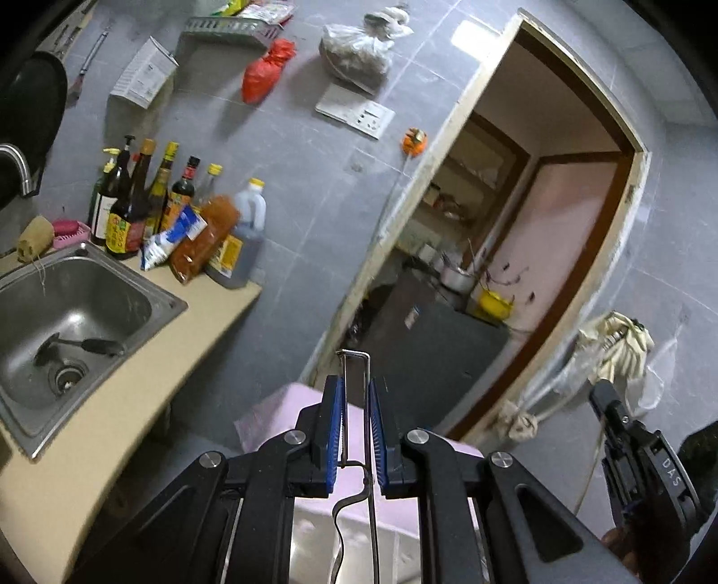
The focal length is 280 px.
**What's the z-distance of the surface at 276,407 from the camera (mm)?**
roughly 421 millimetres

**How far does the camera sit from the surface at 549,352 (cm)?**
roughly 80.4 centimetres

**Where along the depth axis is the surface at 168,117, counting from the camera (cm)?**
roughly 49.4 centimetres

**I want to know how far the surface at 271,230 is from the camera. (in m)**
roughly 0.645 metres

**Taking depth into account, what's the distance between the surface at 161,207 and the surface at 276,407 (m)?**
roughly 0.549 metres

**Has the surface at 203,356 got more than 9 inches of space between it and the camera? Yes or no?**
yes

